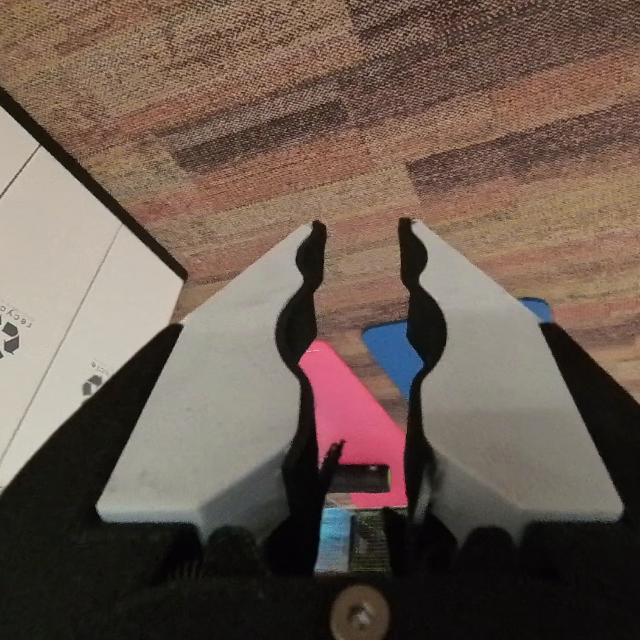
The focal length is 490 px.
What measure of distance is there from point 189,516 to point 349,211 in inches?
46.63

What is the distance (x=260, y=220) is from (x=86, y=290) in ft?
1.419

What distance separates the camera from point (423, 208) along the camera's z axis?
116.9cm

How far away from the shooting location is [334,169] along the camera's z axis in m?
1.104

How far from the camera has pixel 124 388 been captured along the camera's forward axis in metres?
0.085

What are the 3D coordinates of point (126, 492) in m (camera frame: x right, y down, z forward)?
(-0.025, 0.022, 0.070)

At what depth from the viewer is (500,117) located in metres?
0.937

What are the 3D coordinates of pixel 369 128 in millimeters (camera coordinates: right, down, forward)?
(110, -414, 1000)

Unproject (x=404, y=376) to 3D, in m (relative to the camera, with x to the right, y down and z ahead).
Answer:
(0.332, 0.196, 1.862)

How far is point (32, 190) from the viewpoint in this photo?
1.076 m

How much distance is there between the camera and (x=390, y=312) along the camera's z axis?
1550 mm

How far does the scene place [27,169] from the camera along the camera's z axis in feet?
3.519

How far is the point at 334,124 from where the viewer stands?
3.292ft

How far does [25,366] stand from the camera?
3.355 ft

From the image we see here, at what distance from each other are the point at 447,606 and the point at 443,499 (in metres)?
0.020
